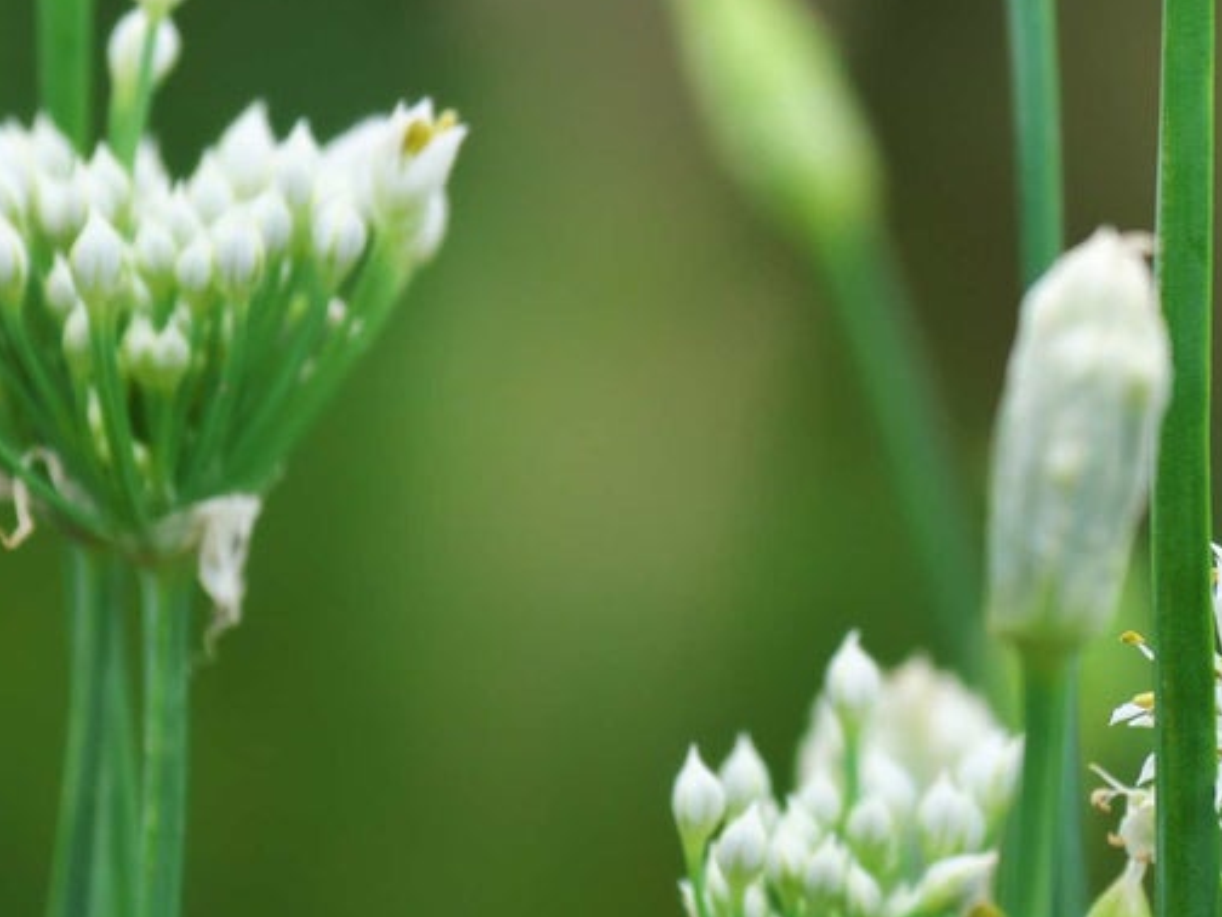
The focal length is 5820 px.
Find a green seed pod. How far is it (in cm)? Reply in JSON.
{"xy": [1075, 447], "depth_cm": 25.4}
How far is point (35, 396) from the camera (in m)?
0.29
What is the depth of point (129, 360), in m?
0.29
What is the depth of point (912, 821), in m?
0.29
